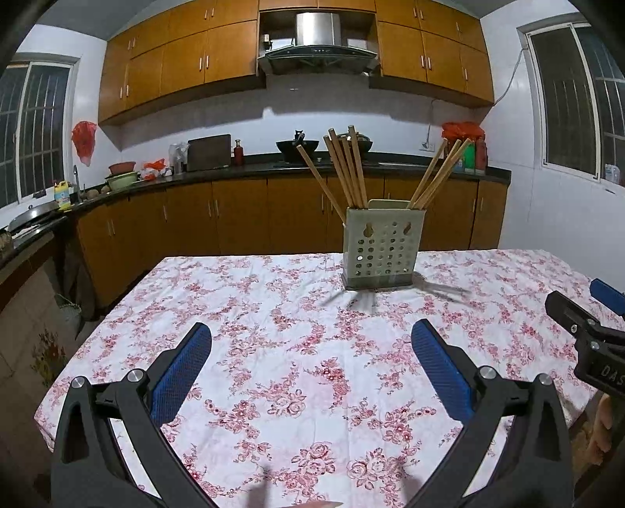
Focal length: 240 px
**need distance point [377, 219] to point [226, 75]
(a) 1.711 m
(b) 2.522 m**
(a)

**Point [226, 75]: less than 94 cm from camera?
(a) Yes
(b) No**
(b)

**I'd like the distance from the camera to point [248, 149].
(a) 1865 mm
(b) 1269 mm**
(a)

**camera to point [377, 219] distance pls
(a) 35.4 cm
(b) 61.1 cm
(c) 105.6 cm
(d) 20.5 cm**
(a)

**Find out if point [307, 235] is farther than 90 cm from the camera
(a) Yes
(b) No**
(a)

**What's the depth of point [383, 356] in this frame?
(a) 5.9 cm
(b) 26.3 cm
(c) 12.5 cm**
(b)

